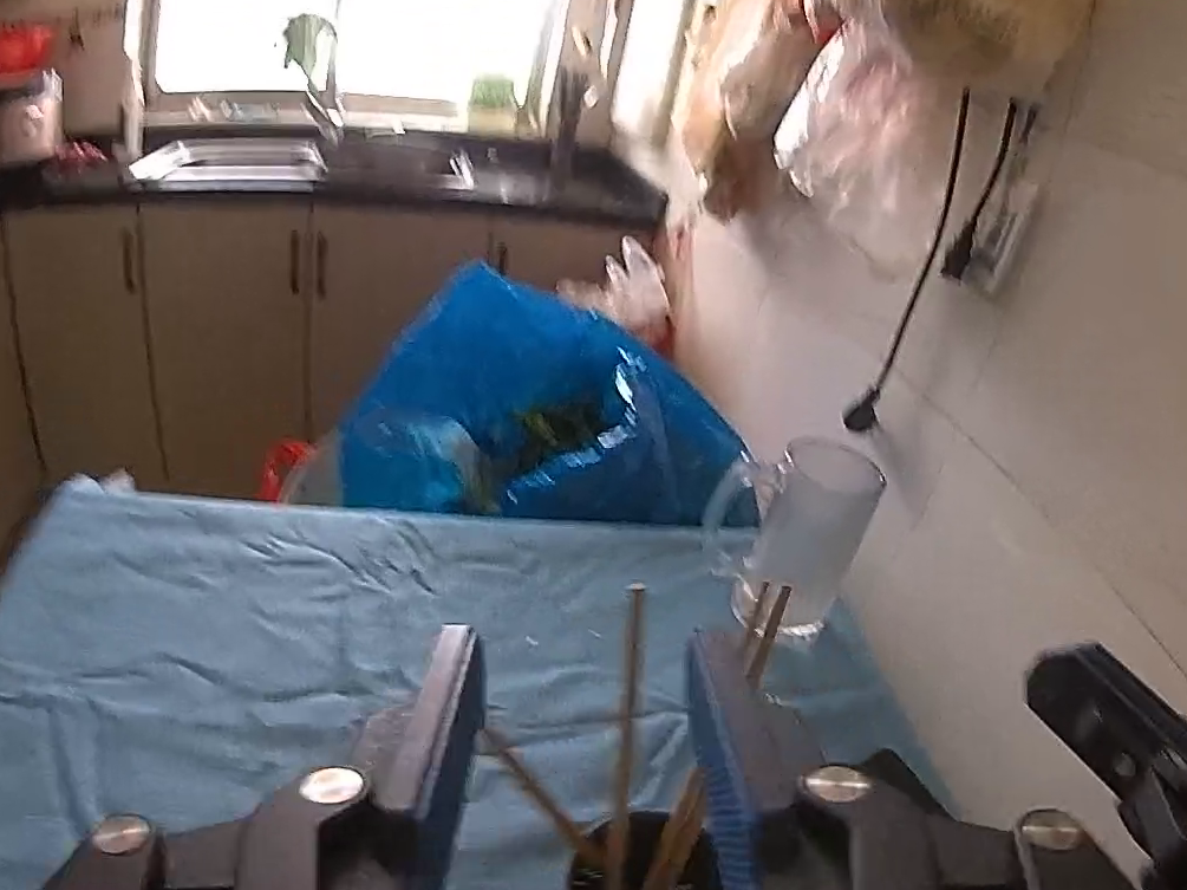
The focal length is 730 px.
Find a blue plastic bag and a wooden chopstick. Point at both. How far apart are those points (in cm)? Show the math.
Blue plastic bag: pixel (490, 353), depth ≈ 83.1 cm
Wooden chopstick: pixel (576, 838), depth ≈ 28.8 cm
Gap across the image ≈ 30.7 cm
Depth gap = 83.1 - 28.8 = 54.3 cm
Distance = √(gap across the image² + depth gap²) = √(30.7² + 54.3²) = 62.4 cm
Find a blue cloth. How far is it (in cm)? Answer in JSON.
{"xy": [169, 657], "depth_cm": 42.6}
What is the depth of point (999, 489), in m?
0.572
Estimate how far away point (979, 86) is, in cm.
48.9
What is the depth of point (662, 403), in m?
0.824
